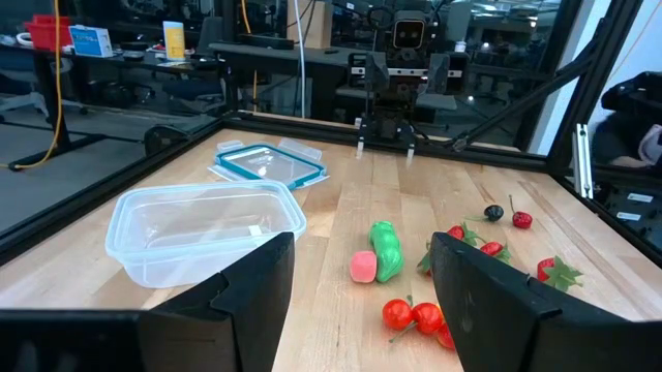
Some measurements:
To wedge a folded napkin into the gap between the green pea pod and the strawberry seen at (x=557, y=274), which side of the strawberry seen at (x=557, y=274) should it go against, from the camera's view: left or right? left
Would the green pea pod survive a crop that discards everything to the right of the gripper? no
